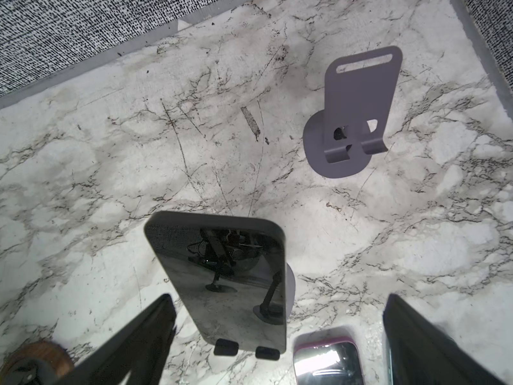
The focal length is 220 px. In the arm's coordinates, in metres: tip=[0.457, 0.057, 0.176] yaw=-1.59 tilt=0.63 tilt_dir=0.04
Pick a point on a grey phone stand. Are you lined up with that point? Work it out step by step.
Grey phone stand: at (340, 141)
Going straight down, the gripper lands at: (286, 292)
Gap right in the picture ≈ 0.049 m
Gap up in the picture ≈ 0.109 m
Picture right, in the arm's axes = (cos(yaw), sin(yaw)) = (cos(-1.59), sin(-1.59)) = (-0.019, -1.000)
Picture up, in the arm's axes = (-sin(yaw), cos(yaw)) = (1.000, -0.019)
Move = gap right × picture right + gap up × picture up = 0.049 × (-0.019, -1.000) + 0.109 × (1.000, -0.019) = (0.108, -0.051) m
Goal = tip + move = (0.457, 0.057) + (0.108, -0.051) = (0.565, 0.006) m
Distance to move = √(0.108² + (-0.051)²) = 0.119 m
Lined up (within 0.02 m)? 0.119 ≥ 0.02, so no
